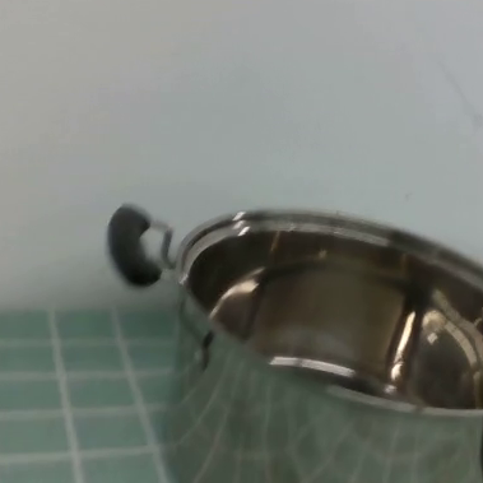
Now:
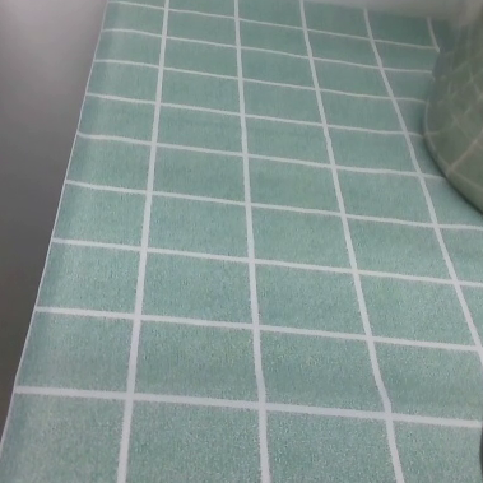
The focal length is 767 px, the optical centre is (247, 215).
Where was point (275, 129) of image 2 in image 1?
[24, 472]
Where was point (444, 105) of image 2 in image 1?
[180, 427]
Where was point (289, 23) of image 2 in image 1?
[41, 338]
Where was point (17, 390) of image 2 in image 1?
out of view
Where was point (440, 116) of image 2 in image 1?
[178, 436]
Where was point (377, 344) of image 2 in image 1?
out of view
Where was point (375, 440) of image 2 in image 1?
out of view
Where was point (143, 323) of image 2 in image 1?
out of view
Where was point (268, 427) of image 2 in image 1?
out of view
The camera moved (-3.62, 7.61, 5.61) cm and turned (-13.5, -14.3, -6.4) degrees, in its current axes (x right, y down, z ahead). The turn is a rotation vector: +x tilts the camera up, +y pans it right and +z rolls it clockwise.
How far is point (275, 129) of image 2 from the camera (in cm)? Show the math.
In image 1: (24, 472)
Lens distortion: small
Corrected for the turn = (24, 472) rotated by (13.5, 14.3, 6.4) degrees = (212, 262)
Shift in y = 262 − 129 = 133 px
Pixels from centre = 262 − 215 = 47 px
Depth = (focal length × move down − pixels from centre × move ahead) ÷ shift = (767 × 7.61 − 47 × 5.61) ÷ 133 = (5836.87 − 263.67) ÷ 133 = 5573.2 ÷ 133 = 41.9 cm
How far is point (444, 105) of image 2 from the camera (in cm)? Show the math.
In image 1: (180, 427)
Lens distortion: small
Corrected for the turn = (180, 427) rotated by (13.5, 14.3, 6.4) degrees = (359, 244)
Shift in y = 244 − 105 = 139 px
Pixels from centre = 244 − 215 = 29 px
Depth = (focal length × move down − pixels from centre × move ahead) ÷ shift = (767 × 7.61 − 29 × 5.61) ÷ 139 = (5836.87 − 162.69) ÷ 139 = 5674.18 ÷ 139 = 40.8 cm
